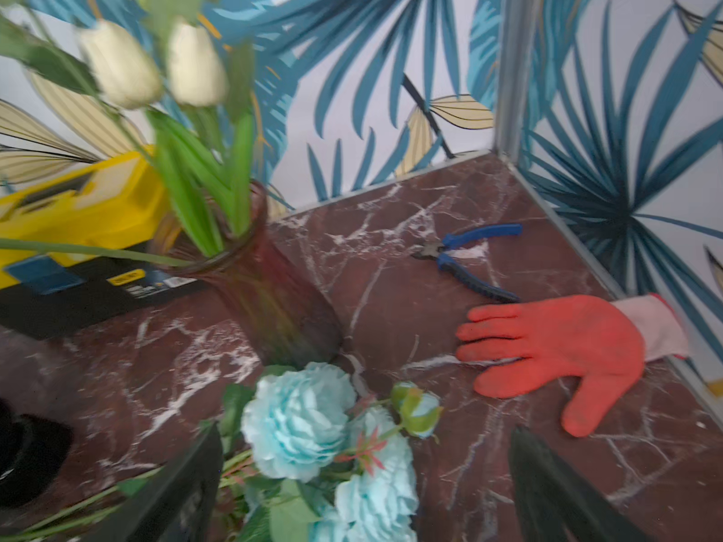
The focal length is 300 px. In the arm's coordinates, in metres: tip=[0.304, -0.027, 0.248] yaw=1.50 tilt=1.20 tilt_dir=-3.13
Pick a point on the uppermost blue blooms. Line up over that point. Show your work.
Uppermost blue blooms: pixel (297, 420)
Spot straight below the gripper: (410, 503)
Error right in the picture: about -0.069 m
Error up in the picture: about 0.039 m
Picture right, in the arm's axes = (cos(yaw), sin(yaw)) = (cos(1.50), sin(1.50)) = (0.071, 0.997)
Picture up, in the arm's axes = (-sin(yaw), cos(yaw)) = (-0.997, 0.071)
Move = error right * picture right + error up * picture up = -0.069 * (0.071, 0.997) + 0.039 * (-0.997, 0.071) = (-0.044, -0.066) m
Goal = tip + move = (0.304, -0.027) + (-0.044, -0.066) = (0.260, -0.093) m
Distance to move = sqrt((-0.044)^2 + (-0.066)^2) = 0.079 m
Lined up to begin with (within 0.02 m)? 0.079 >= 0.02, so no
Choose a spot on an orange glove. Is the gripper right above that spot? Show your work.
Orange glove: pixel (560, 348)
Spot straight below the gripper: (410, 503)
Error right in the picture: about 0.161 m
Error up in the picture: about 0.130 m
Picture right, in the arm's axes = (cos(yaw), sin(yaw)) = (cos(1.50), sin(1.50)) = (0.071, 0.997)
Picture up, in the arm's axes = (-sin(yaw), cos(yaw)) = (-0.997, 0.071)
Move = error right * picture right + error up * picture up = 0.161 * (0.071, 0.997) + 0.130 * (-0.997, 0.071) = (-0.118, 0.170) m
Goal = tip + move = (0.304, -0.027) + (-0.118, 0.170) = (0.186, 0.143) m
Distance to move = sqrt((-0.118)^2 + 0.170^2) = 0.207 m
Lined up (within 0.02 m)? 0.207 >= 0.02, so no
